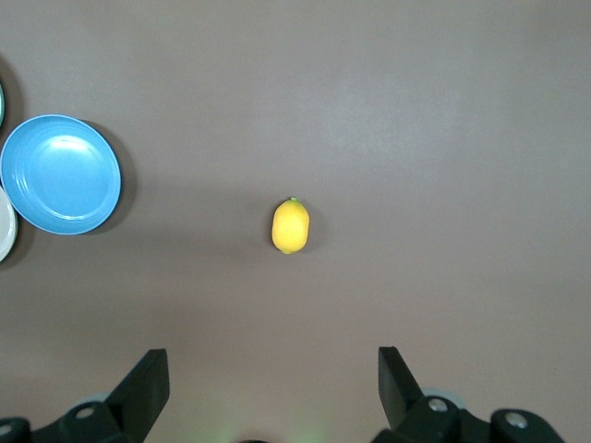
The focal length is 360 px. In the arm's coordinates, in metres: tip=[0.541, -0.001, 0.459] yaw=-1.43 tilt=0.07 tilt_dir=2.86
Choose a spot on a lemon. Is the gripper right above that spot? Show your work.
Lemon: at (290, 219)
Where the gripper would land: (295, 213)
Offset right in the picture ≈ -0.008 m
Offset up in the picture ≈ -0.008 m
Picture right, in the arm's axes = (cos(yaw), sin(yaw)) = (cos(-1.43), sin(-1.43)) = (0.140, -0.990)
Picture up, in the arm's axes = (-sin(yaw), cos(yaw)) = (0.990, 0.140)
Move = offset right × picture right + offset up × picture up = -0.008 × (0.140, -0.990) + (-0.008) × (0.990, 0.140) = (-0.009, 0.007) m
Goal = tip + move = (0.541, -0.001) + (-0.009, 0.007) = (0.532, 0.006) m
Distance to move = √((-0.009)² + 0.007²) = 0.011 m
Lined up (within 0.02 m)? 0.011 < 0.02, so yes
